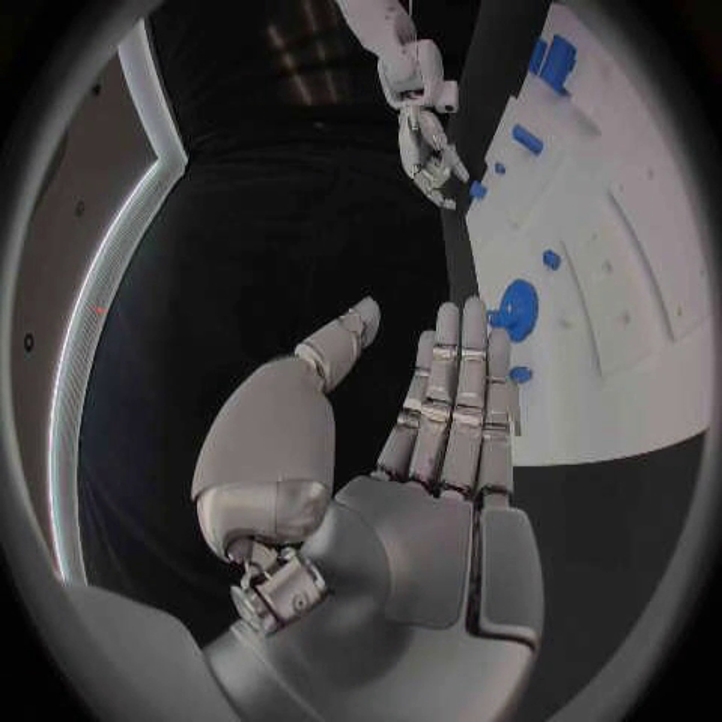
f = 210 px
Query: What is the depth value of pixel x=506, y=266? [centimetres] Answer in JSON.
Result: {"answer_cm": 23.6}
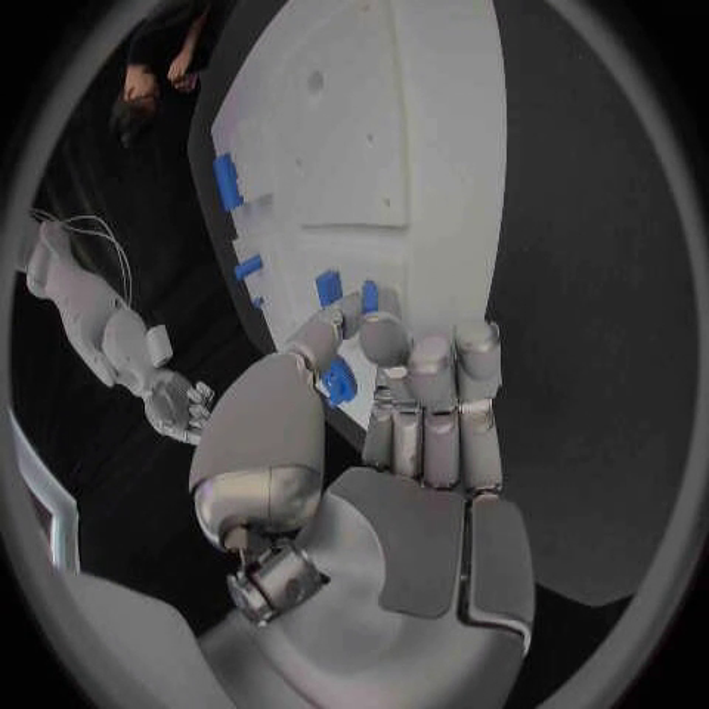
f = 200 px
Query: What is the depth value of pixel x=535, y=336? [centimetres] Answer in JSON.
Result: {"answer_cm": 8.9}
